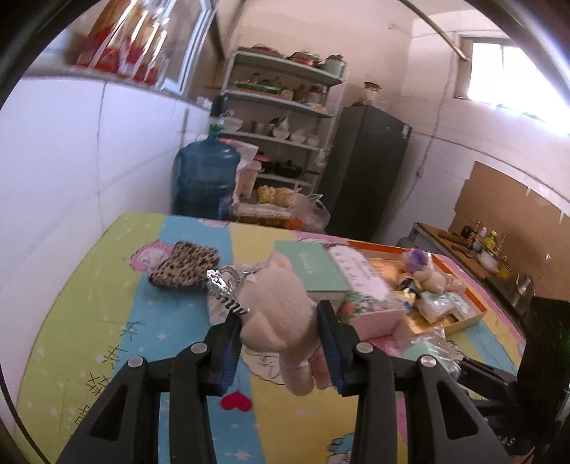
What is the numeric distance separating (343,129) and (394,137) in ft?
1.65

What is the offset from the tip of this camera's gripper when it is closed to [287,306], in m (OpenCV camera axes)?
(0.002, -0.010, -0.035)

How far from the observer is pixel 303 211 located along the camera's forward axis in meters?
1.11

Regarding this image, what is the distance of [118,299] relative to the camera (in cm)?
19.8

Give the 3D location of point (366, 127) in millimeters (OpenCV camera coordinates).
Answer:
(711, -1035, 1561)

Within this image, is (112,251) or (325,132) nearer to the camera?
(112,251)

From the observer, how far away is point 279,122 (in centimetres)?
181.8

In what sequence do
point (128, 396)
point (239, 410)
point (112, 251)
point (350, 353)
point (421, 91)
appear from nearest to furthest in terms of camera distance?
point (128, 396)
point (350, 353)
point (239, 410)
point (112, 251)
point (421, 91)

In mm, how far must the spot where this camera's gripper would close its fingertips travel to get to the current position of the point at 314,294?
79

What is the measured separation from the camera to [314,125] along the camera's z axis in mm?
1935

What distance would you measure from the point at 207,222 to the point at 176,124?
0.52 meters

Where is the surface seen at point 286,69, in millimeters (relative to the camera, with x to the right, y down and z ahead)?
(36, -1624, 1477)

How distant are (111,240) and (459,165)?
2.15 meters

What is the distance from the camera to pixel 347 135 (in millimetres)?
1765

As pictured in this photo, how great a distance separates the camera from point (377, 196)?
1.94m

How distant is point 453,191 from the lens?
1.38 meters

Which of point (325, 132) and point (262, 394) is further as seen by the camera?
point (325, 132)

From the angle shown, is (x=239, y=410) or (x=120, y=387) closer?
(x=120, y=387)

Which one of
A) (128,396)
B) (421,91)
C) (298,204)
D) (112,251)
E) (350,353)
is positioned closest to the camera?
(128,396)

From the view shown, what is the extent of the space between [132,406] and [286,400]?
0.15 meters

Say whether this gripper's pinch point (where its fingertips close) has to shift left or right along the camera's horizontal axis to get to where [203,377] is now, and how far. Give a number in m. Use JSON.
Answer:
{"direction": "left", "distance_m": 0.027}

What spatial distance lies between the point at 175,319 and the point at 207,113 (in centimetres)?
143.9

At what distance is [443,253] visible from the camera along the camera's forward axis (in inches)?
38.46

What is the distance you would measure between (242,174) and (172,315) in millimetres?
1187

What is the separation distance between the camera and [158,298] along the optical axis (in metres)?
0.22

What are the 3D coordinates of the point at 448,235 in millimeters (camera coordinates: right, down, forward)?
(1065, -93, 1113)

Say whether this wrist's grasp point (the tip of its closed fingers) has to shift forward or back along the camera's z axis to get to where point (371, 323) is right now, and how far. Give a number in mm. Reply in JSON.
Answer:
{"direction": "forward", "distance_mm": 87}
